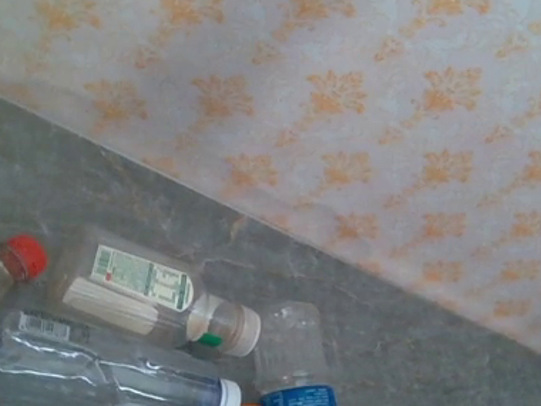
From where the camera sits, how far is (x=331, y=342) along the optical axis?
560 mm

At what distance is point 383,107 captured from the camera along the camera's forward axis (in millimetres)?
485

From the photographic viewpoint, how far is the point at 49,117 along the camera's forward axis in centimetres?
48.5

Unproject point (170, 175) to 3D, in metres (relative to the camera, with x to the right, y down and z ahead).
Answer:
(-0.098, -0.026, 0.546)

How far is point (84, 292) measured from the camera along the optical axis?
1.207ft

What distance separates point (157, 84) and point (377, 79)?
182 millimetres

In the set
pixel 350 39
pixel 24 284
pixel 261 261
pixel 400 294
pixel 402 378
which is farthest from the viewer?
pixel 400 294

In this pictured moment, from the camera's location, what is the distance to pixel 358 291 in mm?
626

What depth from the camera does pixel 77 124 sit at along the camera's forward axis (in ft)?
1.629

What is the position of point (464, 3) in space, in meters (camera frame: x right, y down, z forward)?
(0.138, -0.141, 0.408)

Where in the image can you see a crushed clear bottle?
[103, 371]

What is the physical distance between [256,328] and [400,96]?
226 mm

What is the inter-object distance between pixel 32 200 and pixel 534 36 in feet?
1.319

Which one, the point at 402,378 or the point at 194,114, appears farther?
the point at 402,378

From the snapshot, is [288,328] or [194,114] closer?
[288,328]

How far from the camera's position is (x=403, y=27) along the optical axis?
1.394 ft

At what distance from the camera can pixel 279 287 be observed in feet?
1.815

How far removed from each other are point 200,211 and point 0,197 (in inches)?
7.10
